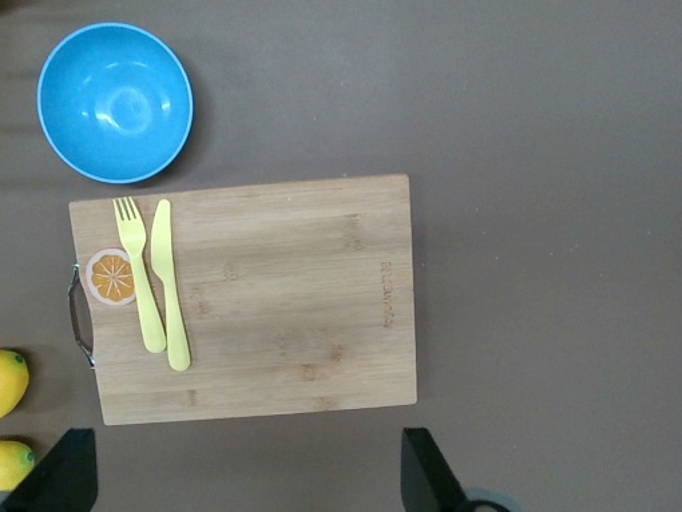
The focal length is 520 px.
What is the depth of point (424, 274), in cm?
52.3
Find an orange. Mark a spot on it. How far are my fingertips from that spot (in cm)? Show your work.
Where the fingertips would meet: pixel (249, 439), depth ≈ 16.4 cm
Orange: pixel (110, 272), depth ≈ 50.9 cm
Forward = object depth - fingertip depth = 50.9 - 16.4 = 34.5 cm
Right of the fingertips ≈ -15.9 cm
Down from the fingertips ≈ -3.4 cm
Straight-line distance = √(forward² + right² + down²) = √(34.5² + (-15.9)² + (-3.4)²) = 38.1 cm
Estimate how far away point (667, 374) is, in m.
0.541
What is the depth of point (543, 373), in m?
0.541
